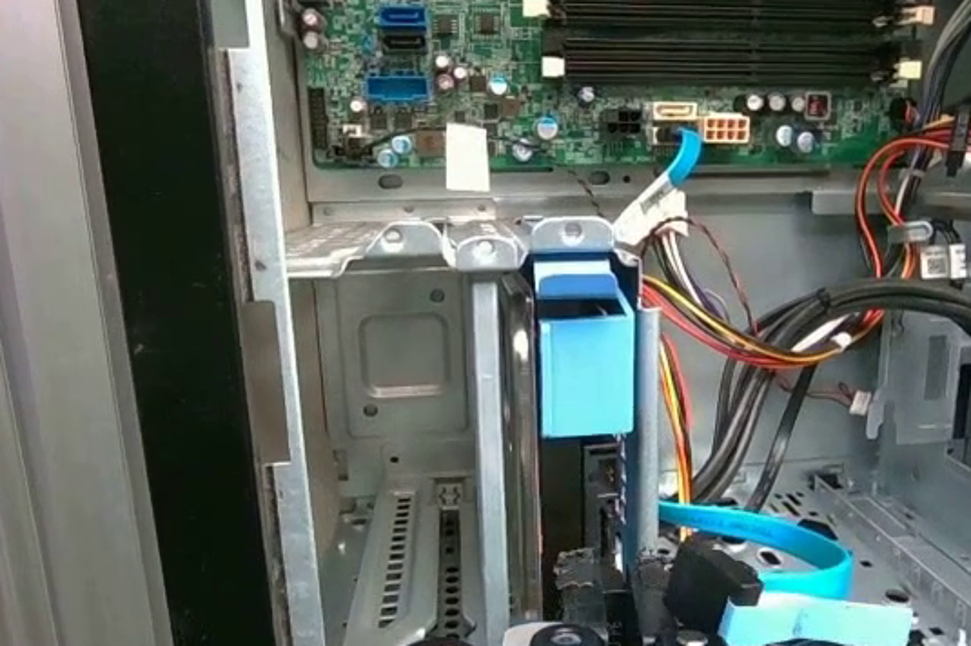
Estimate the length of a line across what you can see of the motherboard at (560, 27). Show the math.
Physical span ≈ 24.0 cm
Opposite edges: (298, 27), (913, 27)
Apparent span = 913 - 298 = 615 px
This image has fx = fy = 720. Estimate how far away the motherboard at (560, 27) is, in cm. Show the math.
Distance = focal length * physical span / apparent span = 720 * 24.0 / 615 = 28.1 cm
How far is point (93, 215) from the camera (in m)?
0.284
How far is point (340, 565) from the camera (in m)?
0.266
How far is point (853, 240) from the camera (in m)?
0.328
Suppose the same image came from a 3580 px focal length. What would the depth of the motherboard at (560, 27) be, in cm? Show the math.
Distance = focal length * physical span / apparent span = 3580 * 24.0 / 615 = 139.7 cm
